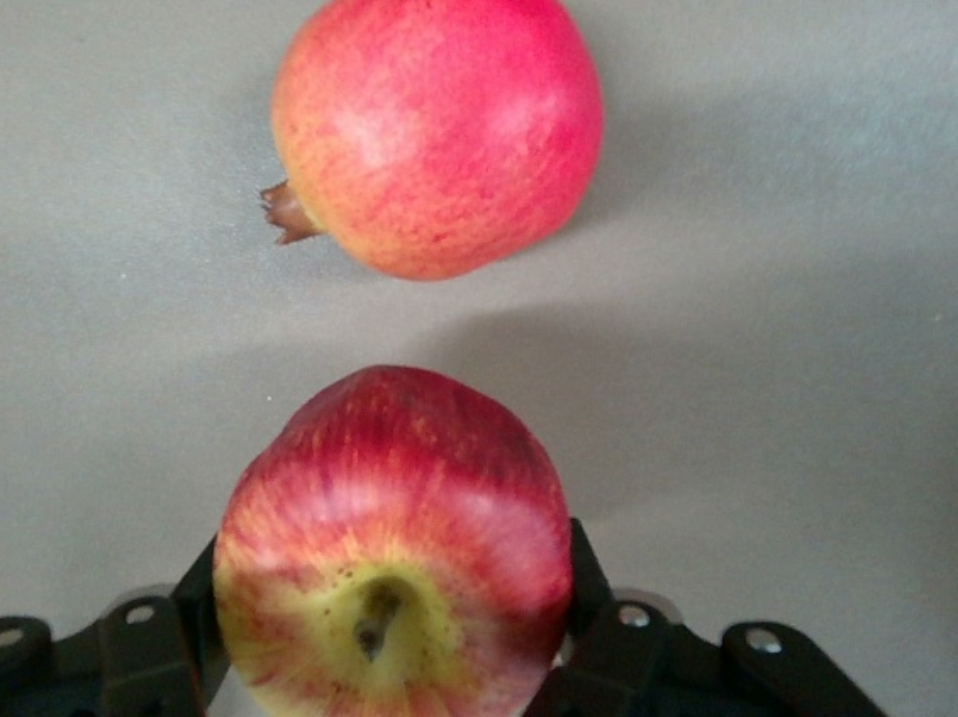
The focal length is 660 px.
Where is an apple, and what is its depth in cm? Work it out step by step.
Pixel: (392, 555)
Opposite edges: (216, 541), (568, 541)
Apparent span = 568 - 216 = 352 px
True span ≈ 6.2 cm
Depth = focal length · true span / apparent span = 660 · 6.2 / 352 = 11.6 cm
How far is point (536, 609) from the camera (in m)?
0.11
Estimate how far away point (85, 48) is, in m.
0.20
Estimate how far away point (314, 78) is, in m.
0.13
